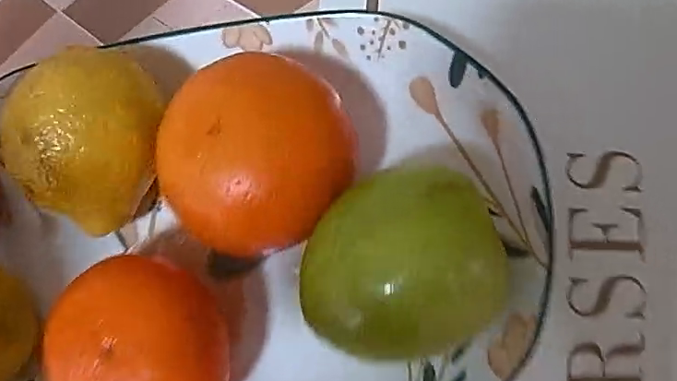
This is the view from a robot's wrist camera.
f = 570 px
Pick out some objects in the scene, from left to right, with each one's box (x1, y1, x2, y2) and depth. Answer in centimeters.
1. orange fruit: [156, 53, 356, 257]; 15.5 cm
2. green apple: [299, 167, 509, 360]; 14.3 cm

